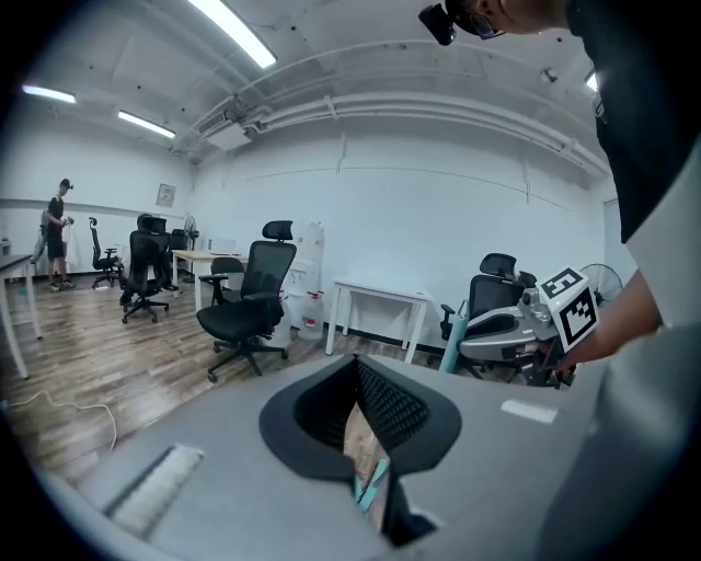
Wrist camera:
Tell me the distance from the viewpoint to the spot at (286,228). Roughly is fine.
4 ft
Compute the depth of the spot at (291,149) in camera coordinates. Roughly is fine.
7 ft
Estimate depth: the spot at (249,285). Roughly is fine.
4 ft
